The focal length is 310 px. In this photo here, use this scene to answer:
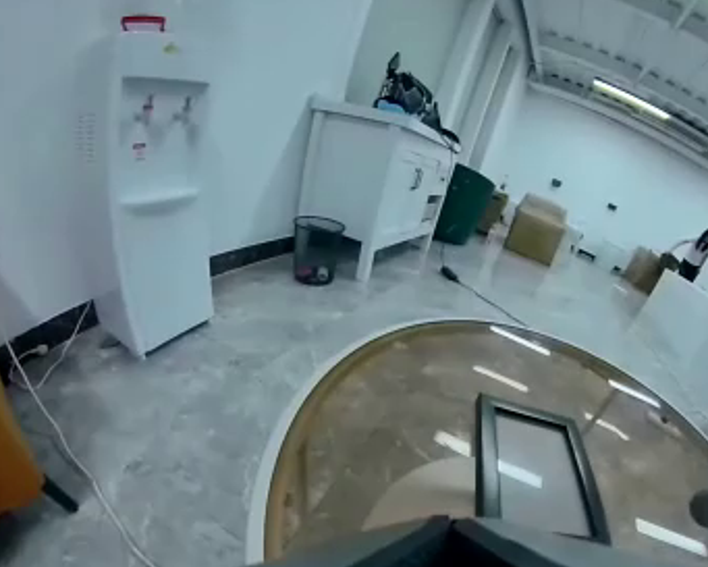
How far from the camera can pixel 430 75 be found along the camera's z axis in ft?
8.65

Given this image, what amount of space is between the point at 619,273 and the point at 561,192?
1.84 metres

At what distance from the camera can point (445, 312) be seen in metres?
1.50

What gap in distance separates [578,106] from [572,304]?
4435 mm

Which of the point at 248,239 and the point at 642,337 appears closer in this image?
the point at 248,239

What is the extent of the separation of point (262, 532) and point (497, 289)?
2.08 m

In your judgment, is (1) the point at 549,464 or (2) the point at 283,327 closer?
(1) the point at 549,464

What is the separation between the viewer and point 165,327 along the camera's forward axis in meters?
0.95

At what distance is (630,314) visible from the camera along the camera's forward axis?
7.618 ft

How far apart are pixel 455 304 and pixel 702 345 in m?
2.12

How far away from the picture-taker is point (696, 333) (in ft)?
5.12

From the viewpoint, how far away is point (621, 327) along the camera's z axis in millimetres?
1933

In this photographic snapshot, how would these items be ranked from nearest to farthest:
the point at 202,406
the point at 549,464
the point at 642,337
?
the point at 549,464 → the point at 202,406 → the point at 642,337

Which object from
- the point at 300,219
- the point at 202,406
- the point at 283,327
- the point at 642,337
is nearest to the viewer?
the point at 202,406

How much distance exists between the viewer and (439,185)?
6.750 feet

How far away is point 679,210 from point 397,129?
18.794 ft

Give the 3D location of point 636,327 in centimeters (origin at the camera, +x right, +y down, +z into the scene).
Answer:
(242.6, 24.9, 202.3)

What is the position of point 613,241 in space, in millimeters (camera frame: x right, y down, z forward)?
(4469, -1021, 4478)

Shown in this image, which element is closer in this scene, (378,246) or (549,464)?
(549,464)

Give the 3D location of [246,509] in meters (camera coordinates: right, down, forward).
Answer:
(-0.246, 0.432, 0.541)

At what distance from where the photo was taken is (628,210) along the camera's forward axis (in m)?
4.24

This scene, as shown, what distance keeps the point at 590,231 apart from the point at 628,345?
160.62 inches

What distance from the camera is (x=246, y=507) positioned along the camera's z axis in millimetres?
545
